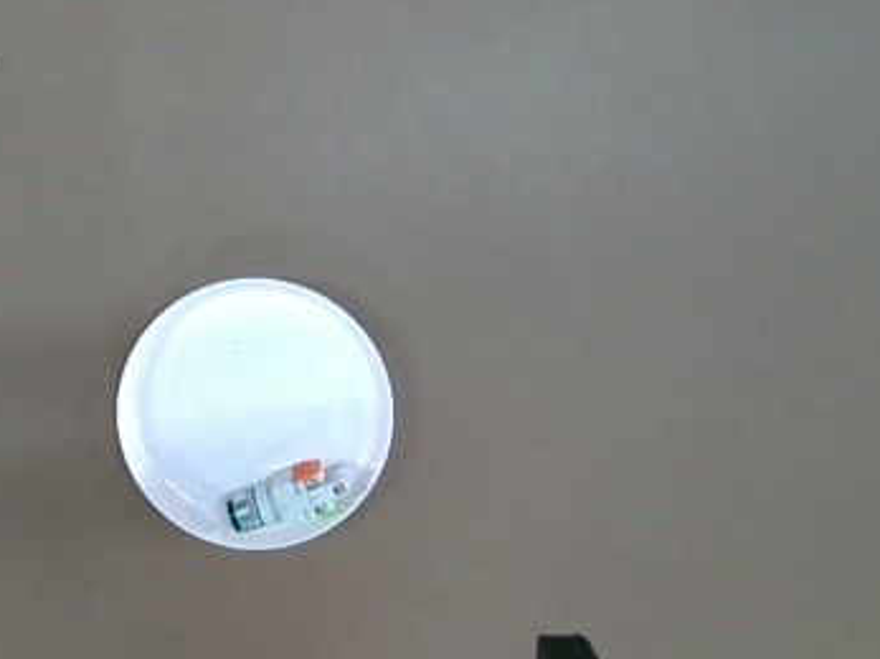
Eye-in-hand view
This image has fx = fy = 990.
Operator: Does the white plate surpass 100 millimeters in width? True or false?
Robot: True.
